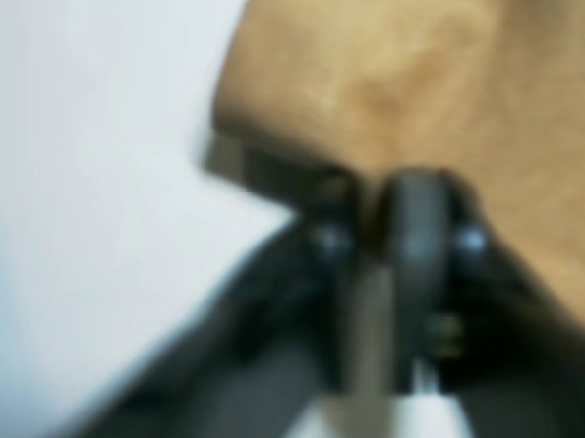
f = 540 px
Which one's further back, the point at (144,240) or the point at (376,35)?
The point at (144,240).
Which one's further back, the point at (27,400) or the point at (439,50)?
The point at (27,400).
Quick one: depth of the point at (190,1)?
12.2 centimeters.
